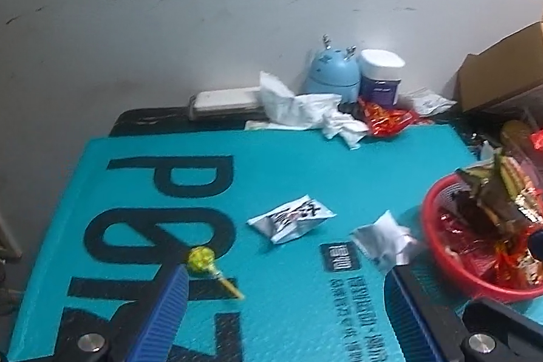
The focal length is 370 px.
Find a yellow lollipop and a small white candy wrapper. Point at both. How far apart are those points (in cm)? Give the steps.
Yellow lollipop: at (201, 259), depth: about 34.3 cm
Small white candy wrapper: at (285, 223), depth: about 37.7 cm
Difference across the image: about 8.6 cm
Depth difference = 37.7 - 34.3 = 3.4 cm
Straight-line distance = sqrt(difference across the image^2 + depth difference^2) = sqrt(8.6^2 + 3.4^2) = 9.2 cm
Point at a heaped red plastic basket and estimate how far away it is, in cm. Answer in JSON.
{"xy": [447, 261], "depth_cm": 31.1}
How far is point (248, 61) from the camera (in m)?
0.59
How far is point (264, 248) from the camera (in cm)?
38.6
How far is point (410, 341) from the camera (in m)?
0.09
